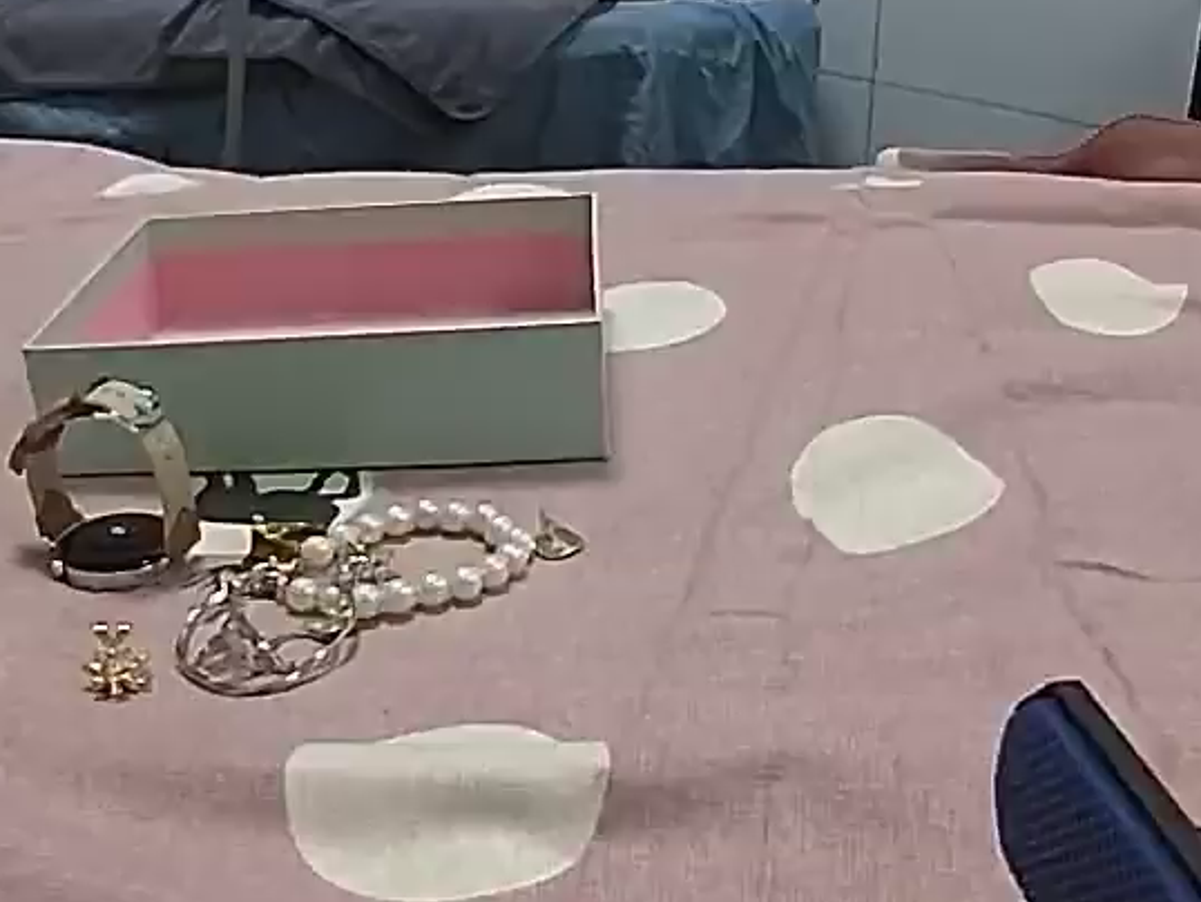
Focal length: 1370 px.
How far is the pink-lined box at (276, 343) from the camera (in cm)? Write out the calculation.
Real span ≈ 19.4 cm
Edges: (24, 357), (602, 325)
Apparent span = √((602 − 24)² + (357 − 325)²) = 579 px
Depth = focal length × real span ÷ apparent span = 1370 × 19.4 ÷ 579 = 45.9 cm
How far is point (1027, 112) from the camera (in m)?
1.494
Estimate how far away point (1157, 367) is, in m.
0.457
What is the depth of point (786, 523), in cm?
38.7
